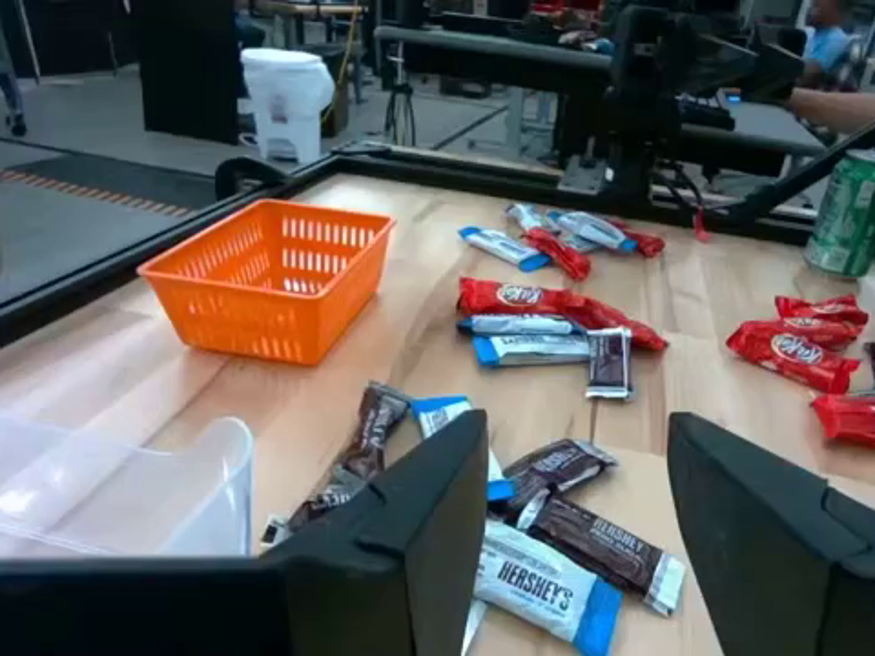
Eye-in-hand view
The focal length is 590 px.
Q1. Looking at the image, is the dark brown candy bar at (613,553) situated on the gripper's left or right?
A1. Right

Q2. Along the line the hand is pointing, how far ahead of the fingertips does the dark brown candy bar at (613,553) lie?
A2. 11.7 cm

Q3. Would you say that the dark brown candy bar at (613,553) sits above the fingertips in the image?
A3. No

